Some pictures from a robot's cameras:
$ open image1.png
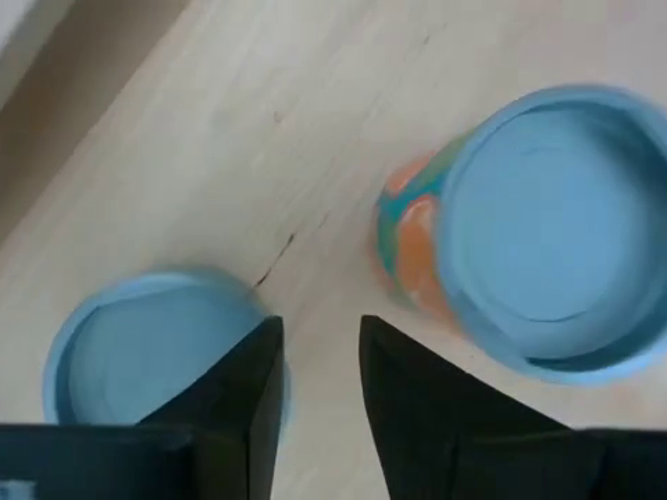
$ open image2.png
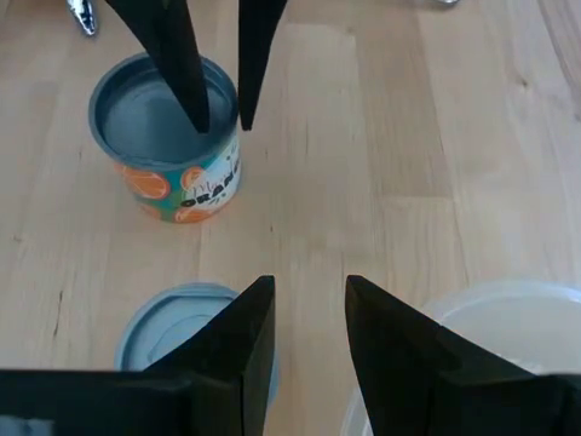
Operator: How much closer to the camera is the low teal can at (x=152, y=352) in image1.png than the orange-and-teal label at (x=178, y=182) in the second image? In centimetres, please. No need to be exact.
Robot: 4 centimetres
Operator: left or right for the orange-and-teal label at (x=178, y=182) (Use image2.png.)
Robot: Left
